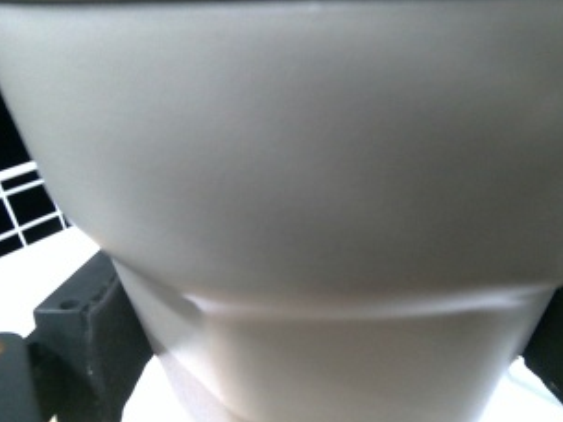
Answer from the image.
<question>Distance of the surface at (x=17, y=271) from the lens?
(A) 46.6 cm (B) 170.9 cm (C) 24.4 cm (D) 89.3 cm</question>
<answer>C</answer>
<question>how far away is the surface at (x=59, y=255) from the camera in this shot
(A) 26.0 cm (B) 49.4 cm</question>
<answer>A</answer>
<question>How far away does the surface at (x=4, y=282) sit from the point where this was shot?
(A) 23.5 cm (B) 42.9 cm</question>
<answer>A</answer>
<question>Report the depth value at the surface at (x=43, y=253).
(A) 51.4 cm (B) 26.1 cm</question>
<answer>B</answer>
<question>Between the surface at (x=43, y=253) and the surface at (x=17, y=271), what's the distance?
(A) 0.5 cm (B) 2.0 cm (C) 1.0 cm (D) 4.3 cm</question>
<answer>B</answer>
